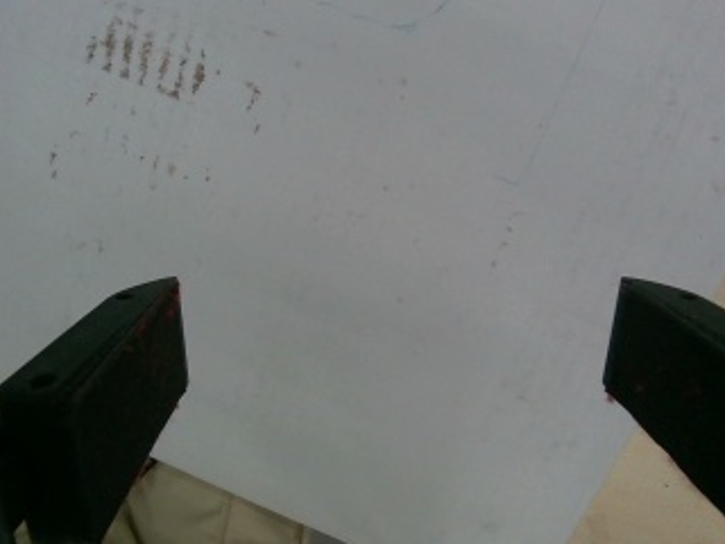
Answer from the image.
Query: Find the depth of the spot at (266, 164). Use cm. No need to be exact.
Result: Roughly 29cm from the viewpoint.
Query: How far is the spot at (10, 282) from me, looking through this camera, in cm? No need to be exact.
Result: Depth: 32cm.
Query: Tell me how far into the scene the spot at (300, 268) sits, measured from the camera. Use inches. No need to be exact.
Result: About 12in.
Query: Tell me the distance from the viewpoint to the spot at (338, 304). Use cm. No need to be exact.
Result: 30cm, roughly.
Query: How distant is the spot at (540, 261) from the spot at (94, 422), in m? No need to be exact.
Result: Straight line: 0.26m.
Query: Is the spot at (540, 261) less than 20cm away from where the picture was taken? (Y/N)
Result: N
